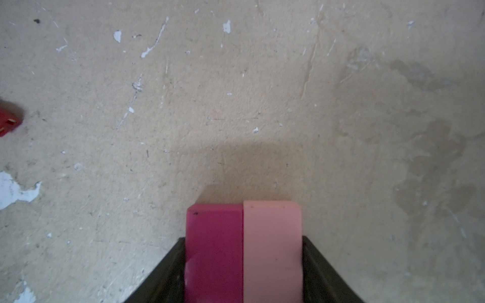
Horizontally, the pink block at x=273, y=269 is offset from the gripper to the right.
